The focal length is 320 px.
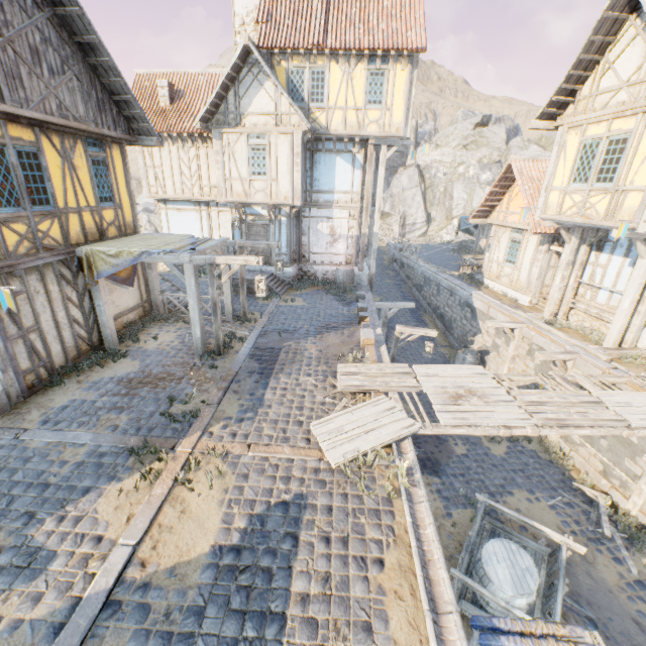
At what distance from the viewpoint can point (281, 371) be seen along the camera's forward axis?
8.95m

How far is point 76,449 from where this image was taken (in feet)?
20.1

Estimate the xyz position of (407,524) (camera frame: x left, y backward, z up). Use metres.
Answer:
(-1.29, -4.96, -3.09)

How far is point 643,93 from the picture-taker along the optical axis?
332 inches

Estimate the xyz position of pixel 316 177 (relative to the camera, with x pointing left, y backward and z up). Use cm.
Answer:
(32, -1559, 704)

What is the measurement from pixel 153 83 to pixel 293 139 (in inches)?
346

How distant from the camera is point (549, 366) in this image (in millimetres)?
11609

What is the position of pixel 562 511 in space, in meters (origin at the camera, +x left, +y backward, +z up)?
(-6.64, -8.95, -5.22)

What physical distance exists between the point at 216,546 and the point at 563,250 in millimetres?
14349

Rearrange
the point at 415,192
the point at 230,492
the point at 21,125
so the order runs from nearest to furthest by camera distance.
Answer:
the point at 230,492, the point at 21,125, the point at 415,192

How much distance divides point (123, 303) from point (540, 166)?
18.0 m

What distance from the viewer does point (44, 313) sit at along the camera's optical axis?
7836 millimetres

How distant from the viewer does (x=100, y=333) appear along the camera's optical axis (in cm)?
968

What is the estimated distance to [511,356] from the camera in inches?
520

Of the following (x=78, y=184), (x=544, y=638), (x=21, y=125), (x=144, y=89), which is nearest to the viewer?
(x=544, y=638)

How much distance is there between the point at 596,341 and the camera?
1159 centimetres

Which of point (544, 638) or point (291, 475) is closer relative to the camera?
point (544, 638)

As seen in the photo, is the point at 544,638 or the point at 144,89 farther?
the point at 144,89

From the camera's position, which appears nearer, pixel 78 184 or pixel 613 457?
pixel 78 184

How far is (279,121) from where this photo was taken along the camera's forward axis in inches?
553

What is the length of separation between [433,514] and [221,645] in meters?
6.77

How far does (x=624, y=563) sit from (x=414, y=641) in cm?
766

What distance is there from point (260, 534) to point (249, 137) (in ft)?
49.0
